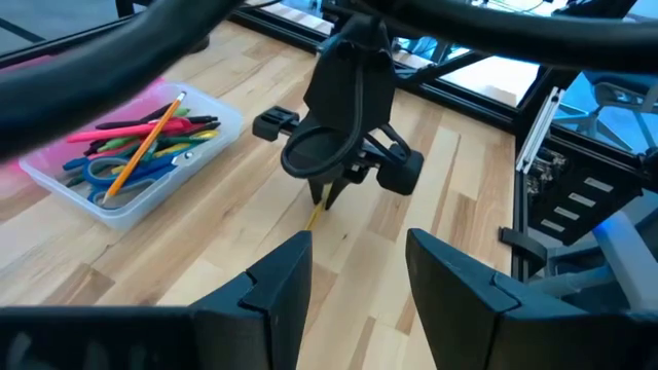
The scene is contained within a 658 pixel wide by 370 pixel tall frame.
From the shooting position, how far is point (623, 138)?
88.46 inches

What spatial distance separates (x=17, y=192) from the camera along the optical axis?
0.345m

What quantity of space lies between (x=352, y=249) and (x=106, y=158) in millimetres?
291

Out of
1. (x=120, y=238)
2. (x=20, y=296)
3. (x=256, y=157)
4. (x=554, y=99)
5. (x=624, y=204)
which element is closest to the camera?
(x=20, y=296)

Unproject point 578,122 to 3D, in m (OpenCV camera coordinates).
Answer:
(1.760, -0.469, 2.350)

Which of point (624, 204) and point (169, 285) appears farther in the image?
point (624, 204)

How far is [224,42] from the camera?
0.657 meters

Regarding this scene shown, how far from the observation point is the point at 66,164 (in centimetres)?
36.6

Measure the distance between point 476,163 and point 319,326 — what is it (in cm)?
38.2

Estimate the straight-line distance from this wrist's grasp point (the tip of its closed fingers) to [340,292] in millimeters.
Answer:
250

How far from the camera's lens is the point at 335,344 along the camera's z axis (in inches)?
12.07

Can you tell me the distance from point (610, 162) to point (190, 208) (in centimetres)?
70.5

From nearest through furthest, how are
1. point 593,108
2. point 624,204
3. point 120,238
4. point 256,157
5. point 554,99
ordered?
point 120,238, point 256,157, point 554,99, point 624,204, point 593,108

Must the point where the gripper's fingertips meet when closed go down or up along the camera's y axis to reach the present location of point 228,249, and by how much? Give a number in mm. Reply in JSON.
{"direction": "down", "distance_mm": 45}

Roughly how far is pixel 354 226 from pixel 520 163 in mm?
341

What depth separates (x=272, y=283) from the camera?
6.9cm

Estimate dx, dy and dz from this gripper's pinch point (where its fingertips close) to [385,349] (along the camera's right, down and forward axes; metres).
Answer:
(0.040, 0.133, 0.203)

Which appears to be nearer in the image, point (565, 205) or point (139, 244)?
point (139, 244)

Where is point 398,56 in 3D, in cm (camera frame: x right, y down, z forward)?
(15.1, -29.9, 74.9)

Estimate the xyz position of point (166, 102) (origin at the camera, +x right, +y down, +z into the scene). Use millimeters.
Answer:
(-236, -123, 471)

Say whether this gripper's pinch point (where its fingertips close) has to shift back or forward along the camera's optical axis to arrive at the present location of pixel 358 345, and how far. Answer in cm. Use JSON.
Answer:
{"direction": "forward", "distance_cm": 20.0}

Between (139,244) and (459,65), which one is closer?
(139,244)

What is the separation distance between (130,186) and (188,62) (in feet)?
1.046

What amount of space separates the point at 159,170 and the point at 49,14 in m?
2.836

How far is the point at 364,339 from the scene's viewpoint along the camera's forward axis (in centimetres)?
31.5

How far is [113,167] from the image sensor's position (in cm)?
37.2

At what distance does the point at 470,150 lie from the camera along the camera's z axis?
570mm
